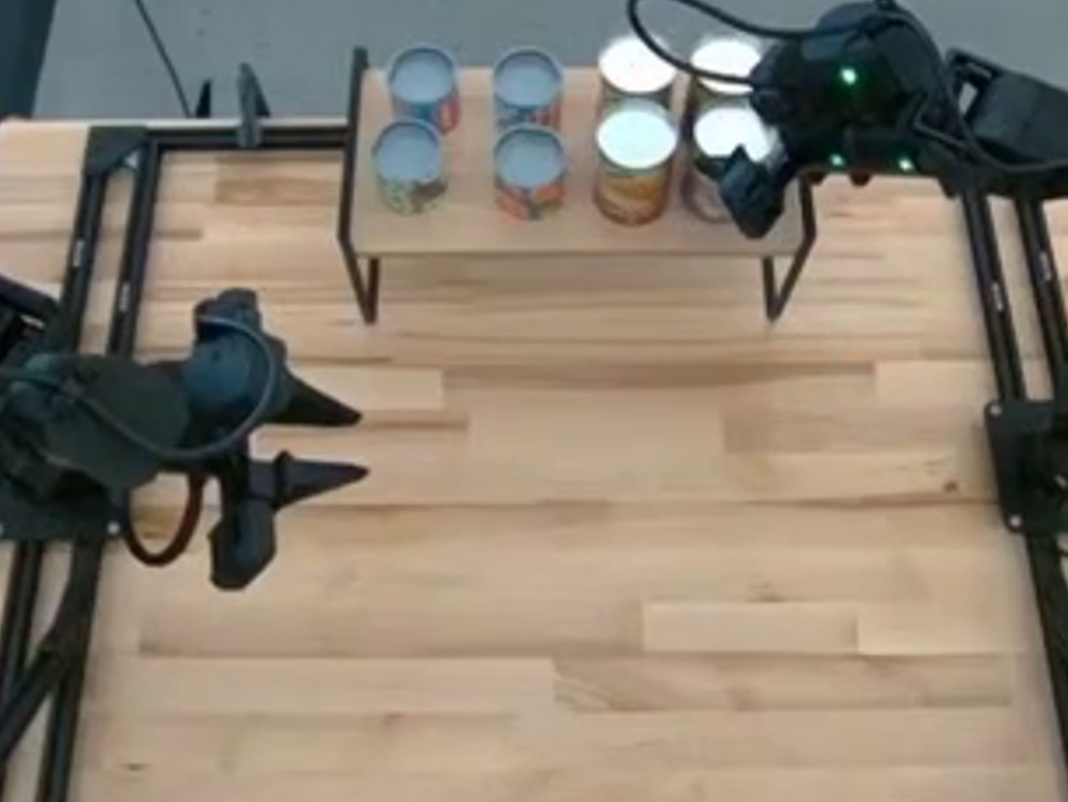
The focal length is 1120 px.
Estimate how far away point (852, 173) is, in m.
0.83
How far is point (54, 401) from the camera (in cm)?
52.2
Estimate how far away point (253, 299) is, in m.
0.70
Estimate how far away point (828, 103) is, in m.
0.81
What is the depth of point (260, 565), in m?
0.61
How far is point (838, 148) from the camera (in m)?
0.81
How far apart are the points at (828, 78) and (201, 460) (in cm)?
50.9
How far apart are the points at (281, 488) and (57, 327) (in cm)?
15.1
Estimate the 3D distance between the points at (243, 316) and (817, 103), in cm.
43.9
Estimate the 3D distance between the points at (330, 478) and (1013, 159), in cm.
47.3
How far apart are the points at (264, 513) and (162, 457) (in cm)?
6.7
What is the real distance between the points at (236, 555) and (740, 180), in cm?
43.9
